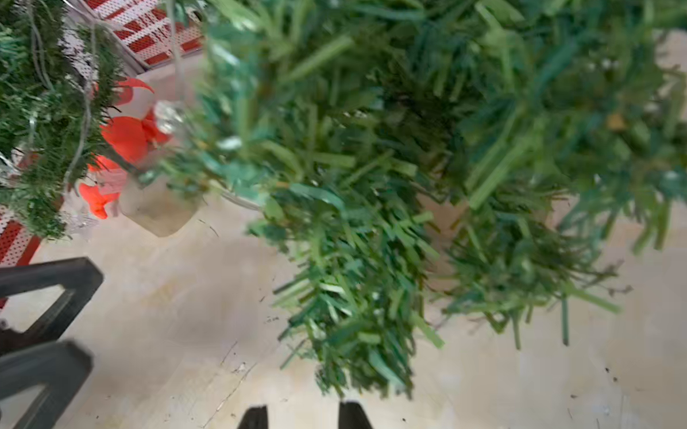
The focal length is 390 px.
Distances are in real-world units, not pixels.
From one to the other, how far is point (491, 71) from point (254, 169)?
0.176ft

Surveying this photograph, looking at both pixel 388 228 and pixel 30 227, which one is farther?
pixel 30 227

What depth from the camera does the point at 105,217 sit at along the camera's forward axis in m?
0.529

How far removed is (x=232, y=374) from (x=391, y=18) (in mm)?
316

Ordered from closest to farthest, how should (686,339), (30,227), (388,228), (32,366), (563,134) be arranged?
(563,134), (388,228), (32,366), (686,339), (30,227)

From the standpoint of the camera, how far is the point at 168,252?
0.443m

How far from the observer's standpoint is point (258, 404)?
11.99 inches

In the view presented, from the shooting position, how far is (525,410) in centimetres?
24.0

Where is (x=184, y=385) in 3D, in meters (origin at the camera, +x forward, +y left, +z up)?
(0.341, 0.149, -0.148)

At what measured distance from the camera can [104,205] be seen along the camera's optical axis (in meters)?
0.524

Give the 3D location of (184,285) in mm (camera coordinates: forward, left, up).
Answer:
(406, 176, -72)

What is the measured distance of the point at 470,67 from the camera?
0.289 feet

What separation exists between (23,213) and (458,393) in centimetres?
35.9

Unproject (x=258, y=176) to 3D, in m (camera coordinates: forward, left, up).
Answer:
(0.086, 0.019, 0.008)

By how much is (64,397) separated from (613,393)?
27.2cm

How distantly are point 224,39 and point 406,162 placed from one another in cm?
5.0

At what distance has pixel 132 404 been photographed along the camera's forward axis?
0.353m

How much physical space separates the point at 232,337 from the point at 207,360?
0.032 meters

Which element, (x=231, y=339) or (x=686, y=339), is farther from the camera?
(x=231, y=339)

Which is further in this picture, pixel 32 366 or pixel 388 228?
pixel 32 366

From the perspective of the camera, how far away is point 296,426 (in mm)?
284

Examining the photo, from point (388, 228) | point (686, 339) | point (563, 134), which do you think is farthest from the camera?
point (686, 339)

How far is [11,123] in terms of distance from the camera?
27.1cm
